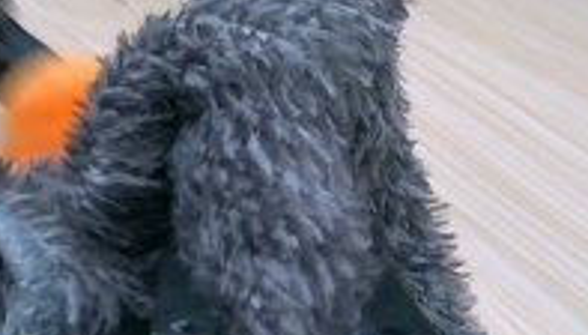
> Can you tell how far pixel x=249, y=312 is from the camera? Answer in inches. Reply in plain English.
Looking through the camera, pixel x=249, y=312 is about 2.9 in away.
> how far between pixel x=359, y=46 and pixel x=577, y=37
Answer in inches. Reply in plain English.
A string stretched from pixel x=359, y=46 to pixel x=577, y=37 would measure 13.4 in.
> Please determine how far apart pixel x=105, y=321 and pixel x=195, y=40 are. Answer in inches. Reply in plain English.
Taking depth into account, pixel x=105, y=321 and pixel x=195, y=40 are 1.6 in apart.
